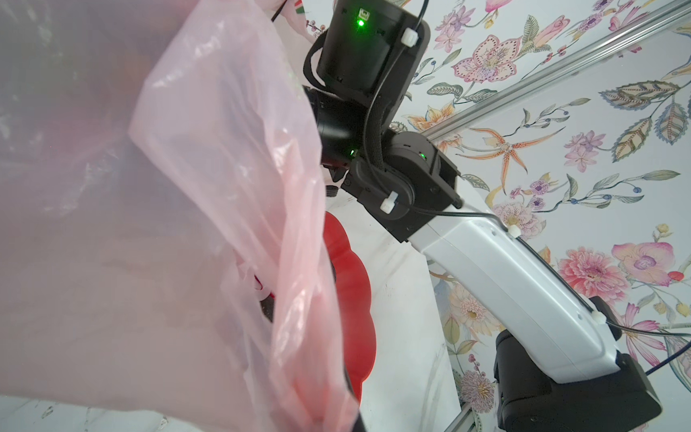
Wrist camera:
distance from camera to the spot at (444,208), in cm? About 21.3 cm
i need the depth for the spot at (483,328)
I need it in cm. About 76.2 cm
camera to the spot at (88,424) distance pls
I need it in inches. About 7.0 in
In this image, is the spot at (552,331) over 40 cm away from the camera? No
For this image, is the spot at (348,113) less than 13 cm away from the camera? No
